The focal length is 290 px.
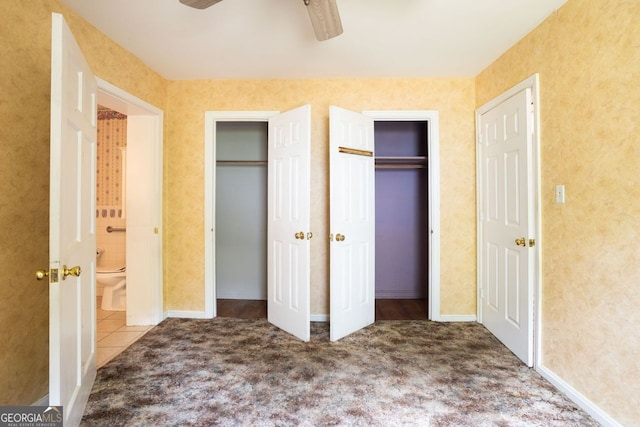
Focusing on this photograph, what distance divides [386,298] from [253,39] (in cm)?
325

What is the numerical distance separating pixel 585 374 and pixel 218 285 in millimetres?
3614

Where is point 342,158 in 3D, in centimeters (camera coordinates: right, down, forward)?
(20, -50, 260)

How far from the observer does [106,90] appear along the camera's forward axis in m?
2.25

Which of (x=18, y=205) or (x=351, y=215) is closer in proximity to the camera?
(x=18, y=205)

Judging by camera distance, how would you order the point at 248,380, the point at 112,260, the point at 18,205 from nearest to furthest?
the point at 18,205
the point at 248,380
the point at 112,260

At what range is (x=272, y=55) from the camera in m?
2.54

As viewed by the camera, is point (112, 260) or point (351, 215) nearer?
point (351, 215)

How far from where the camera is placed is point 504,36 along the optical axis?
2.23 m

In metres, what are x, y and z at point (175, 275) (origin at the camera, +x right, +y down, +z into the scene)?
(-1.54, 0.66, 3.06)

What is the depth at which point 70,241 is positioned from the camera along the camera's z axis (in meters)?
1.45

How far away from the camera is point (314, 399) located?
5.80ft

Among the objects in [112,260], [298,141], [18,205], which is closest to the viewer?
[18,205]

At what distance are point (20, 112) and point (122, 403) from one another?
1772mm

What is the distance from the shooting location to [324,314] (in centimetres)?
300

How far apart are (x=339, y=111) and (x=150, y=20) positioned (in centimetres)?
155

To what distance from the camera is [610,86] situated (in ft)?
5.12

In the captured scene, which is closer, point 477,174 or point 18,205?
point 18,205

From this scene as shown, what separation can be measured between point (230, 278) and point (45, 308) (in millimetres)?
2146

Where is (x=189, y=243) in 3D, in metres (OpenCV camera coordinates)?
(-1.39, 0.32, 3.05)

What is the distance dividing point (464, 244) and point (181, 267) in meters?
2.98

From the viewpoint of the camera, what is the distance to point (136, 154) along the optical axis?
2.87 metres

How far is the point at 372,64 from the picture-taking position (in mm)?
2680
